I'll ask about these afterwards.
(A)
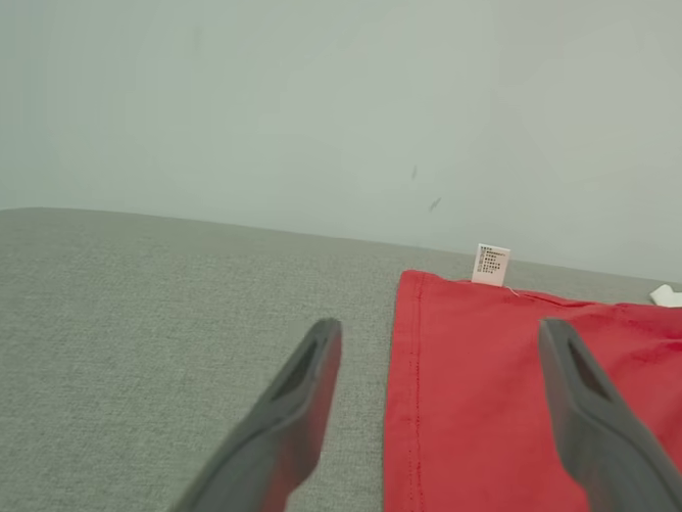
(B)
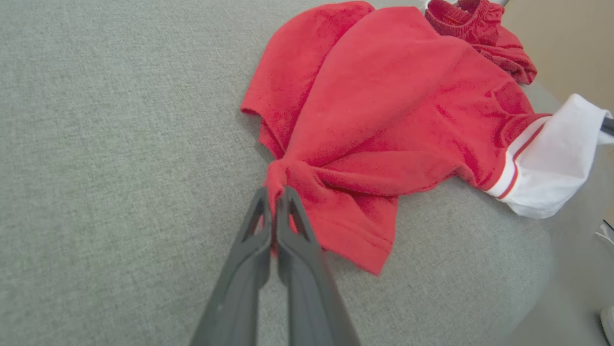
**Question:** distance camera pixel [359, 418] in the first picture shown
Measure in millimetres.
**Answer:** 248

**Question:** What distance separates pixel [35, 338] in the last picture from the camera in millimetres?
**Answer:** 98

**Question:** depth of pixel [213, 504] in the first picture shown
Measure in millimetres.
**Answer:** 66

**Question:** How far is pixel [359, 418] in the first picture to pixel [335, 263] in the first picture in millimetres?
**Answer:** 173

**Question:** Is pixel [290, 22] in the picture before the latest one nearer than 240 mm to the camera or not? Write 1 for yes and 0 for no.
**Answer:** 0

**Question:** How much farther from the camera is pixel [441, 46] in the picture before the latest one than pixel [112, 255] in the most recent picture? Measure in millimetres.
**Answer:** 382

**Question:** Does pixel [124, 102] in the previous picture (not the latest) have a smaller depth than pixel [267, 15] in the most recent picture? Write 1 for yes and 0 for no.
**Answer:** 0

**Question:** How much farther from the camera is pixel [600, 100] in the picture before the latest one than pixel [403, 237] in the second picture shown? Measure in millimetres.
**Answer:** 307

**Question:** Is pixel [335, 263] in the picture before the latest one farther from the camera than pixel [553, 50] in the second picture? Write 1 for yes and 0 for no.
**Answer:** 0

